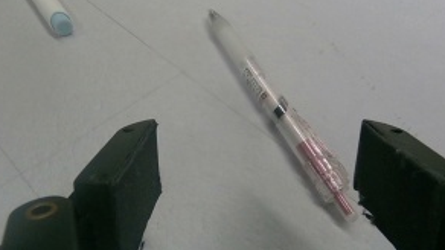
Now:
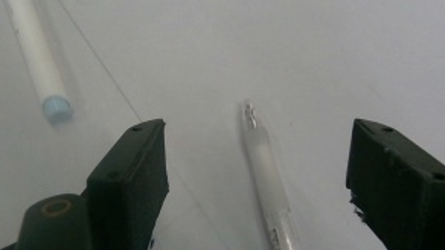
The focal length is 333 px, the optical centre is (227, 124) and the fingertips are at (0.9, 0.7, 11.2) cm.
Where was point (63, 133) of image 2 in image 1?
[67, 43]
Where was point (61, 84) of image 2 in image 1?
[62, 7]
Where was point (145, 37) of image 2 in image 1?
out of view
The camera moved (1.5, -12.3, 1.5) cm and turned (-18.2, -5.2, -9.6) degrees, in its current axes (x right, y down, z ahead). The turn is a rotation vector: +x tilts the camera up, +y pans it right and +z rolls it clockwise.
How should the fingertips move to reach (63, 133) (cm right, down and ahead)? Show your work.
In image 1: (67, 43)
Lens distortion: small
Without the rotation = (67, 43) rotated by (18.2, 5.2, 9.6) degrees = (108, -104)
Shift in y = -104 - 133 = -237 px
Pixels from centre = -104 - 124 = -228 px
Depth = (focal length · move down - pixels from centre · move ahead) / shift = (333 · (-12.3) - (-228) · 1.5) / (-237) = (-4095.9 - (-342)) / (-237) = -3753.9 / (-237) = 15.8 cm
Right of the camera = (x - centre x) · depth / focal length = (63 - 227) · 15.8 / 333 = -7.8 cm
Down from the camera = (y - centre y) · depth / focal length = (133 - 124) · 15.8 / 333 = 0.4 cm
Offset = (right, down, depth) - fingertips = (-7.8, 0.4, 15.8) - (0.9, 0.7, 11.2) = (-8.7, -0.3, 4.6) cm
Would closing now pinch that exact spot? no
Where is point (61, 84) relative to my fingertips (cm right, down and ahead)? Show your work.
In image 1: (62, 7)
Lens distortion: small
Without the rotation = (62, 7) rotated by (18.2, 5.2, 9.6) degrees = (104, -153)
Shift in y = -153 - 84 = -237 px
Pixels from centre = -153 - 124 = -277 px
Depth = (focal length · move down - pixels from centre · move ahead) / shift = (333 · (-12.3) - (-277) · 1.5) / (-237) = (-4095.9 - (-415.5)) / (-237) = -3680.4 / (-237) = 15.5 cm
Right of the camera = (x - centre x) · depth / focal length = (61 - 227) · 15.5 / 333 = -7.7 cm
Down from the camera = (y - centre y) · depth / focal length = (84 - 124) · 15.5 / 333 = -1.9 cm
Offset = (right, down, depth) - fingertips = (-7.7, -1.9, 15.5) - (0.9, 0.7, 11.2) = (-8.6, -2.6, 4.3) cm
Would closing now pinch that exact spot? no
